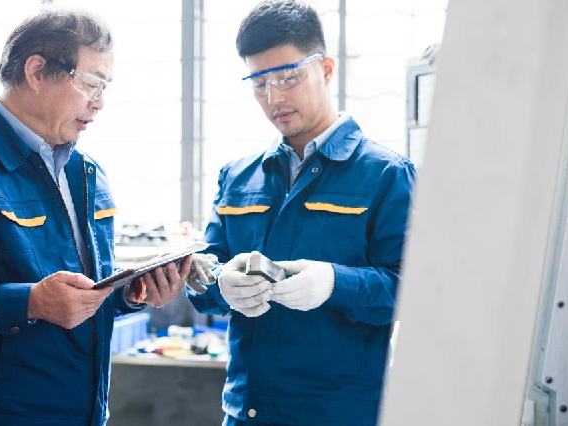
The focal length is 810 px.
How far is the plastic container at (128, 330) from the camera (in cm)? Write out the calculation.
Opposite edges: (125, 314), (125, 353)
Physical size ≈ 18.7 cm
Apparent size = 353 − 314 = 39 px
Depth = focal length × physical size / apparent size = 810 × 18.7 / 39 = 388.4 cm
